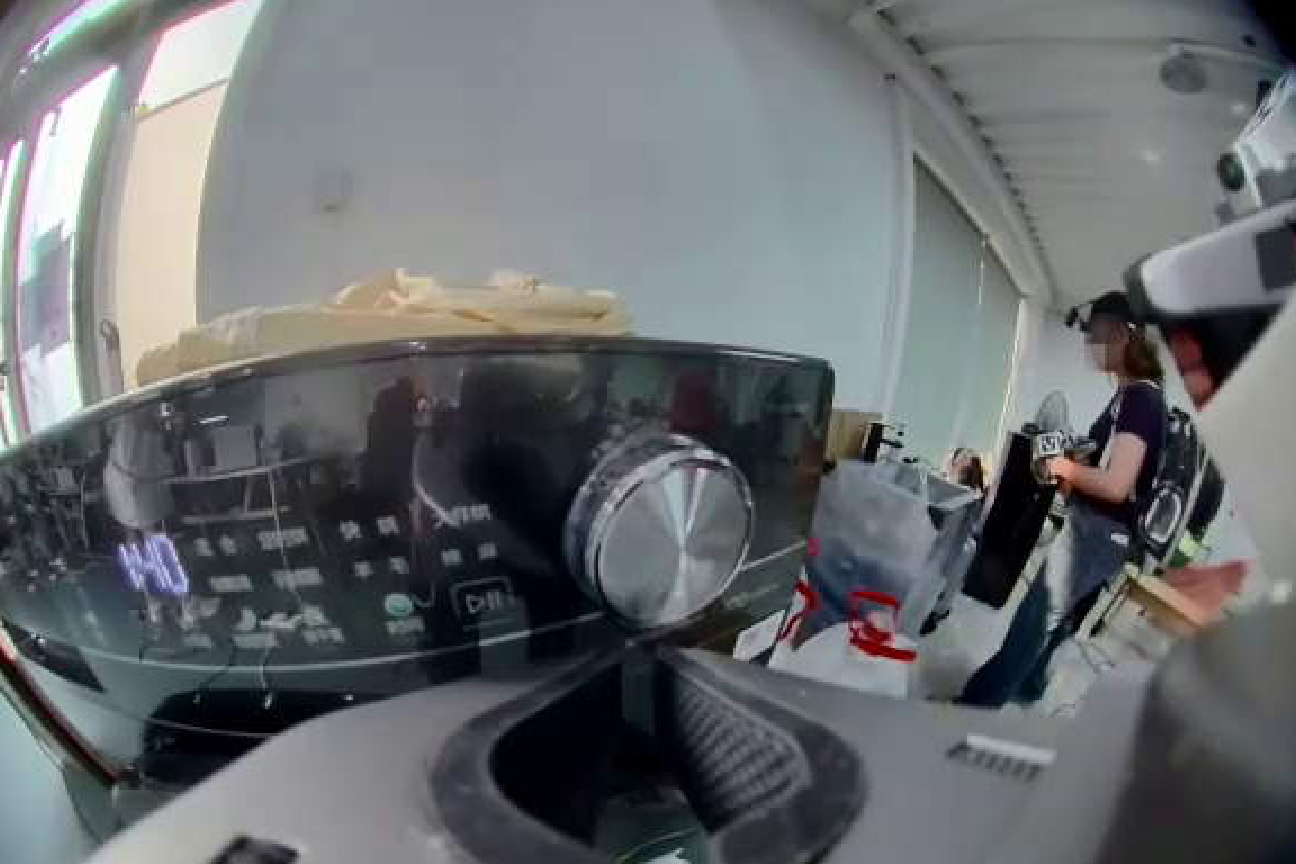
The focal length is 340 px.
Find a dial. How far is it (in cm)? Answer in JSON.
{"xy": [660, 534], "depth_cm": 10.8}
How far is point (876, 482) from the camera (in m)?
1.076
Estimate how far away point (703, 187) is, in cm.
75.0
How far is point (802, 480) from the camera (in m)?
0.141
